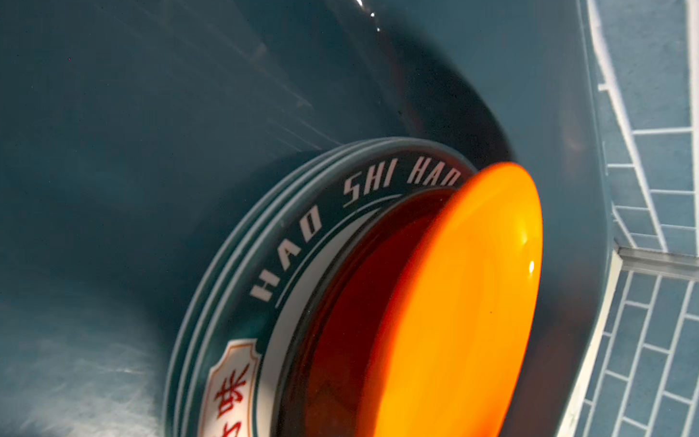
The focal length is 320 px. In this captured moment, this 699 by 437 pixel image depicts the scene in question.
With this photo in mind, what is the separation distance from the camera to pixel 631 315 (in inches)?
20.22

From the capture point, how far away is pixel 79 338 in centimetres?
9.4

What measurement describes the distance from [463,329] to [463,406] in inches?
1.44

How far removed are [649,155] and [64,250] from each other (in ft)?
1.259

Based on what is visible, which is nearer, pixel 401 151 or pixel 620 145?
pixel 401 151

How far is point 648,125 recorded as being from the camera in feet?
0.747

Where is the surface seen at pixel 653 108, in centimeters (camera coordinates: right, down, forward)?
(20.5, -6.9, 20.7)

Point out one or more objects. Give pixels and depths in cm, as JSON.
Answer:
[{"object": "plastic bin", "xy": [77, 157], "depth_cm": 9.2}]

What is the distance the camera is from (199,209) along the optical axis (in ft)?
0.359

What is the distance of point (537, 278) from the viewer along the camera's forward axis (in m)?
0.148

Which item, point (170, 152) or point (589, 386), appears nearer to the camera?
point (170, 152)

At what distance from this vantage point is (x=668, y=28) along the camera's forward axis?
15.0cm

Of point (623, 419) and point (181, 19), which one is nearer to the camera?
point (181, 19)

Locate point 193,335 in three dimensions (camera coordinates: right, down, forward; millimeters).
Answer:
(-41, 29, 87)

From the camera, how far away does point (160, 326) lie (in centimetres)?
10.5

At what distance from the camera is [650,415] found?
460 millimetres

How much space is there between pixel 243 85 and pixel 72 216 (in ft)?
0.190

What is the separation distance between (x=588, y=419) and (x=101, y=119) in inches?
29.93
